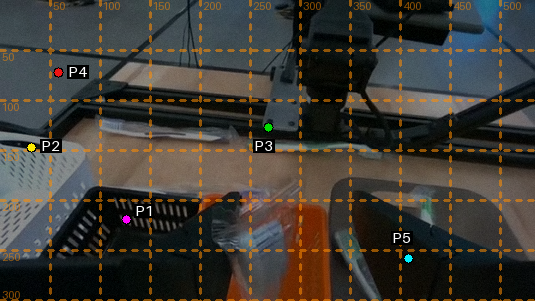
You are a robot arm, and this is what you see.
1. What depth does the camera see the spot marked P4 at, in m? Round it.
Roughly 2.15 metres.
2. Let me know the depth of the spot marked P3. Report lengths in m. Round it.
Roughly 0.38 metres from the viewpoint.
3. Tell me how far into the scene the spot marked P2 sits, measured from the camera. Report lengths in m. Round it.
Around 0.26 metres.
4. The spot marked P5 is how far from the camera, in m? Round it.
Around 0.07 metres.
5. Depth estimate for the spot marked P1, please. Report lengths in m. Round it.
About 0.27 metres from the camera.
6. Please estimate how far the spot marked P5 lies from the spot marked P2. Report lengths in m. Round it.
Estimated: 0.33 metres.
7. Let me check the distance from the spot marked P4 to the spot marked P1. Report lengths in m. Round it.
It comes to 2.54 metres.
